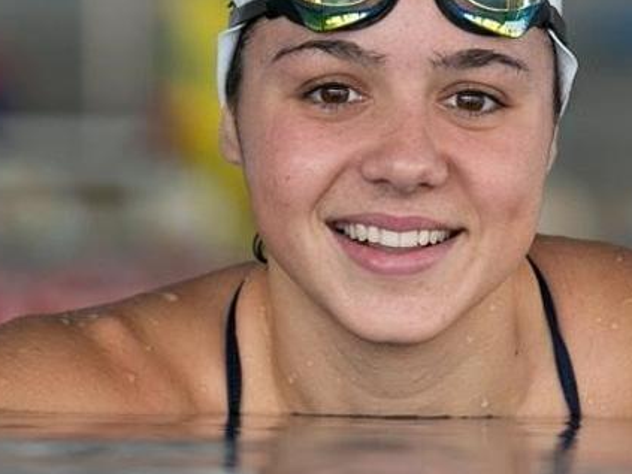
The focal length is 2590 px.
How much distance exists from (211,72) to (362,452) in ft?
42.4

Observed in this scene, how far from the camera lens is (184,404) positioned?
373 cm

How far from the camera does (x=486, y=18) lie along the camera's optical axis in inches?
129

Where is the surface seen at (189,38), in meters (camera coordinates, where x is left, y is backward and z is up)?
(0.79, -16.12, 1.24)

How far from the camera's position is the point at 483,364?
3621 mm

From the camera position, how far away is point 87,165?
24493 millimetres

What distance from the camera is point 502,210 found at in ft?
10.7

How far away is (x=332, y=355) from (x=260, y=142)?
0.41m

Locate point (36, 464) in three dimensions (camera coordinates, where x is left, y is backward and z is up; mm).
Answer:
(319, -2959, -259)

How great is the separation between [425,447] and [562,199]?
20.5 m

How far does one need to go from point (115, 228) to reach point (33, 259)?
4.63 m

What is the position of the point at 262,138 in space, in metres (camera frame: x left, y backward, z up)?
(0.07, -3.30, 0.13)

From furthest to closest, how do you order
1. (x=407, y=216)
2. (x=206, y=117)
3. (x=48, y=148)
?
1. (x=48, y=148)
2. (x=206, y=117)
3. (x=407, y=216)

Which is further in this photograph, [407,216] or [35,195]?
[35,195]

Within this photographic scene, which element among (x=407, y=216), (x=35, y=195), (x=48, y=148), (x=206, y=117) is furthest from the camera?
(x=48, y=148)

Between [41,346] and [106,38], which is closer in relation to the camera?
[41,346]

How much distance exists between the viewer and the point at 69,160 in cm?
2464

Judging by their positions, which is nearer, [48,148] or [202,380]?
[202,380]

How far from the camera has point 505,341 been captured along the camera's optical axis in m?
3.64

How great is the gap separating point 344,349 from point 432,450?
1.56 ft

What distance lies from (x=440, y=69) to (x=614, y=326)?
691 millimetres

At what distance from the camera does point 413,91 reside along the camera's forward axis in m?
3.23

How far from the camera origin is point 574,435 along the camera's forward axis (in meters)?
3.39
